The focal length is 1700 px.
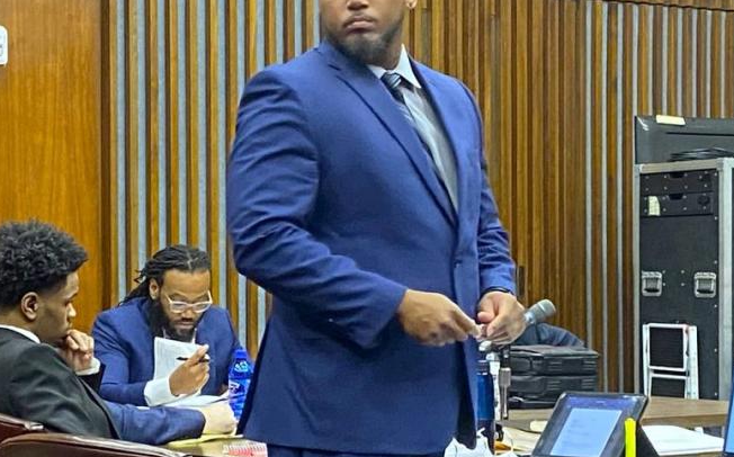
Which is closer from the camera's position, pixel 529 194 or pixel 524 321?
pixel 524 321

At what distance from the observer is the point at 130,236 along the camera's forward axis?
6.67m

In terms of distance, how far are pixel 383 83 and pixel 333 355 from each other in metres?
0.45

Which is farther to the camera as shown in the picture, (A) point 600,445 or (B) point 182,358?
(B) point 182,358

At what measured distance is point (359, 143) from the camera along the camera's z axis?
102 inches

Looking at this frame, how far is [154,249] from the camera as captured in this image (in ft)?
22.0

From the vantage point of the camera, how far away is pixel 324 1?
2.67 meters

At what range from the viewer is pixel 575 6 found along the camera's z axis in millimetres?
8040

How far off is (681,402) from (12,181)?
2797mm

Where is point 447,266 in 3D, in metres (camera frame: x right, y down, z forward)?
(0.13, 0.06, 2.66)

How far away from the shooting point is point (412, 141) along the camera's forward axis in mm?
2635

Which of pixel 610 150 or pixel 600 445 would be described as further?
pixel 610 150

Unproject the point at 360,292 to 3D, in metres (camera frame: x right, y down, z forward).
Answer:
(-0.01, 0.09, 2.46)

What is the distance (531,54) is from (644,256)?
1.08 meters

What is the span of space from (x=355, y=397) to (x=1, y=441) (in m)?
0.61

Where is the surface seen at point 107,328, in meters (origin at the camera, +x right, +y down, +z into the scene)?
(-0.74, 0.28, 4.87)

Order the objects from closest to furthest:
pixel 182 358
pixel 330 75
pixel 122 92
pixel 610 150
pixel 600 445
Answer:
pixel 330 75
pixel 600 445
pixel 182 358
pixel 122 92
pixel 610 150

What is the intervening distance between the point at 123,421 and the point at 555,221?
15.0 ft

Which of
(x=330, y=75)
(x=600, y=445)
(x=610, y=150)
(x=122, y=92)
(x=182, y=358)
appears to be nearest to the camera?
(x=330, y=75)

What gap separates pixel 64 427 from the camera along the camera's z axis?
10.0 ft

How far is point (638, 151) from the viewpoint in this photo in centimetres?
766

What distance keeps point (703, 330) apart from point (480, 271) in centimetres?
468

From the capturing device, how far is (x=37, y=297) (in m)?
3.52
